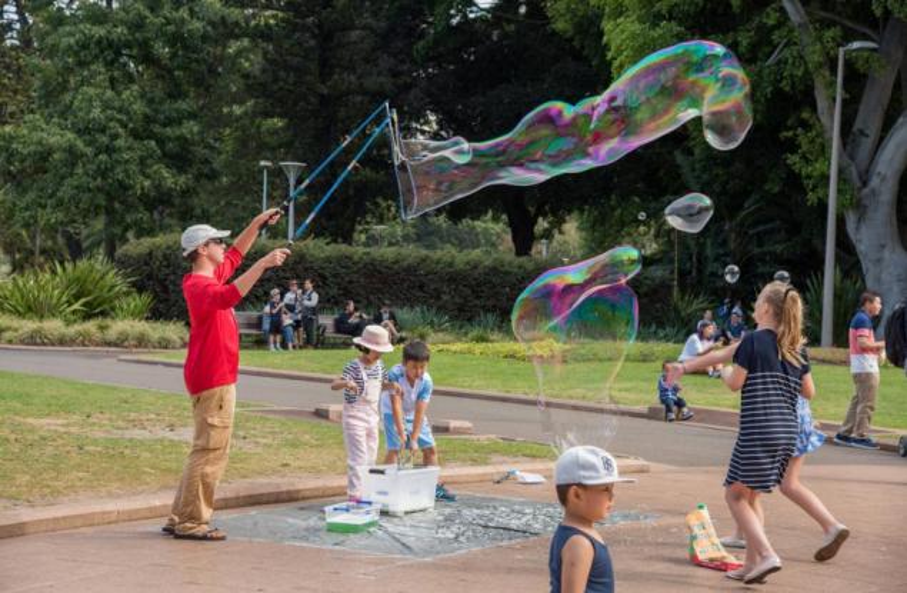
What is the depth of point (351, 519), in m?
8.738
